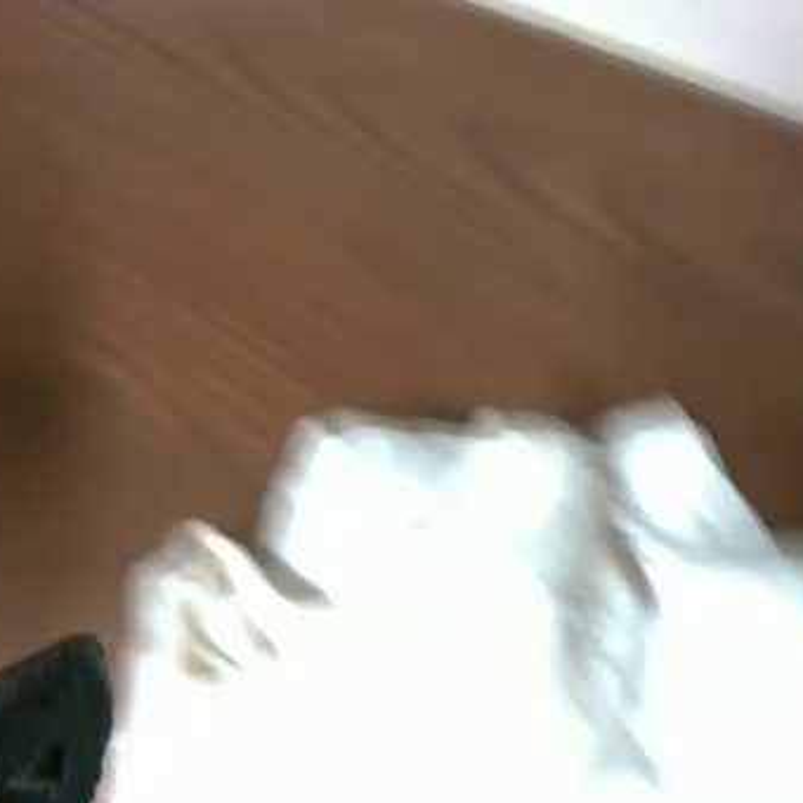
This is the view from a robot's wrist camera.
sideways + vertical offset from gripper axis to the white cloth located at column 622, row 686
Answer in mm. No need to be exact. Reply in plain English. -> The in-plane displacement from the gripper axis to the white cloth located at column 622, row 686 amounts to 61 millimetres right and 187 millimetres down.
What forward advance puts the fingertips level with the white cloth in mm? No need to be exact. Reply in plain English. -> About 200 millimetres.
